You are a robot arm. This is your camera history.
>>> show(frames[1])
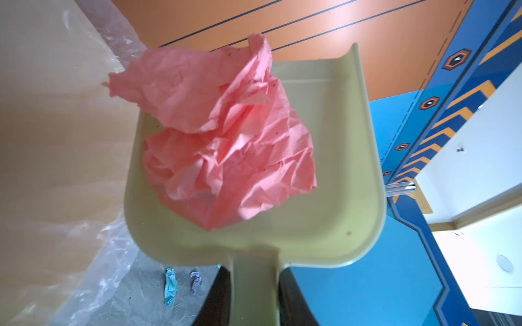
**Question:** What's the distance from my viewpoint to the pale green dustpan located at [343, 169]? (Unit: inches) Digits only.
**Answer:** 4.1

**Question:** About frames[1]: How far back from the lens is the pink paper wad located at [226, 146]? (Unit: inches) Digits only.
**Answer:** 3.2

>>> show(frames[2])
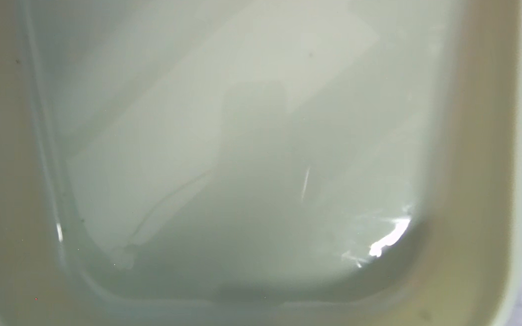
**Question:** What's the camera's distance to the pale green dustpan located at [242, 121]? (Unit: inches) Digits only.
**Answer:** 3.6

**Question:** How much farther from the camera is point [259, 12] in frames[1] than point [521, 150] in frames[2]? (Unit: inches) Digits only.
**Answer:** 9.2

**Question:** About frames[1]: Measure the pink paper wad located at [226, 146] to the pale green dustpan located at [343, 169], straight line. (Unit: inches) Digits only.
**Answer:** 2.6

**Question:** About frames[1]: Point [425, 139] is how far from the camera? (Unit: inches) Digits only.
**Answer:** 24.8

